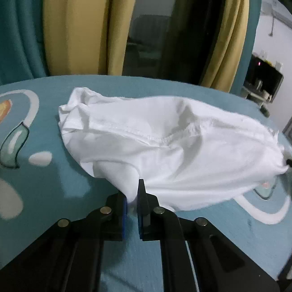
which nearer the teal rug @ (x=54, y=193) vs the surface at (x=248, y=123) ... teal rug @ (x=54, y=193)
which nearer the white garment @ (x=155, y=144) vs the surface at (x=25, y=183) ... surface at (x=25, y=183)
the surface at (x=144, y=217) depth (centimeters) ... 7.2
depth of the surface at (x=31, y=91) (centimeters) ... 22.6
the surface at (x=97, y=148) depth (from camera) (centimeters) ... 15.1
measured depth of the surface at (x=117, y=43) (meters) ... 0.295
